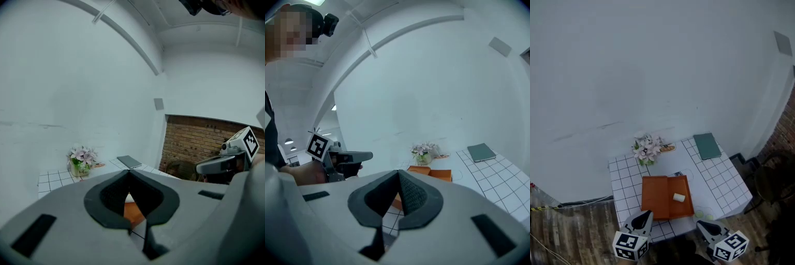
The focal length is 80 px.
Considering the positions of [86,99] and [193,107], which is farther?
[193,107]

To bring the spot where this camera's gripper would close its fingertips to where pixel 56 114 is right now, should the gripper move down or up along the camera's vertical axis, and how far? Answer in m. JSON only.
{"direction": "up", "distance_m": 0.158}

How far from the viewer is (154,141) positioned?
1373mm

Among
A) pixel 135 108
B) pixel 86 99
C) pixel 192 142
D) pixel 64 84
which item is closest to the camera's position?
pixel 64 84

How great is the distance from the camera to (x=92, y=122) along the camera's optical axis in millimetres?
523

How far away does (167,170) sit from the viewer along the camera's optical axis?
1322mm

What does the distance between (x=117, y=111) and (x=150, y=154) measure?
1038 millimetres

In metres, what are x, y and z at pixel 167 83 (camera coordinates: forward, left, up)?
(1.261, -0.672, 0.917)

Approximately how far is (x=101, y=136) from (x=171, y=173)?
4.780 ft

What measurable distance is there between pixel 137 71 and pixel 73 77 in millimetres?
744

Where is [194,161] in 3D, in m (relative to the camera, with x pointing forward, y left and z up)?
(1.122, -1.080, -0.501)

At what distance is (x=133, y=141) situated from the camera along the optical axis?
0.955 m

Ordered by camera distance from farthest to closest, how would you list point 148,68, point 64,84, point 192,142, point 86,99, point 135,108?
point 192,142
point 148,68
point 135,108
point 86,99
point 64,84

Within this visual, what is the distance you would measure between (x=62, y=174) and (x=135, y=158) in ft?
2.867

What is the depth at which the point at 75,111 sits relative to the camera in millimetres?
417

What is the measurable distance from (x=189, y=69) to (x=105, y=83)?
152.6 cm

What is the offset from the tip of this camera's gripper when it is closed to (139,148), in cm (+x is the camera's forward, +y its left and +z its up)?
(100.1, -10.9, -18.2)

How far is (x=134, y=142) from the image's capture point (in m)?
0.980

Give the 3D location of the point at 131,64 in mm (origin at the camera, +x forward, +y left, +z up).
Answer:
(720, 3, 763)

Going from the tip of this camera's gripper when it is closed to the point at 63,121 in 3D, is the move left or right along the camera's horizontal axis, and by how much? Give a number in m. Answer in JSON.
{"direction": "left", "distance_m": 0.408}

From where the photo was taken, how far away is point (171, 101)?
123.4cm

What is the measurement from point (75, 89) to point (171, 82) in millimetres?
1512

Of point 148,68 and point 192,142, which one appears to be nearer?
point 148,68

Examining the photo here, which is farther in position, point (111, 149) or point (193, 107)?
point (193, 107)

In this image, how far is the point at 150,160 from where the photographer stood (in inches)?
54.80

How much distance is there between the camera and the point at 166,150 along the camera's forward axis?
1.445 metres

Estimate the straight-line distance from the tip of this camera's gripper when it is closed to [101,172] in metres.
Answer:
0.492
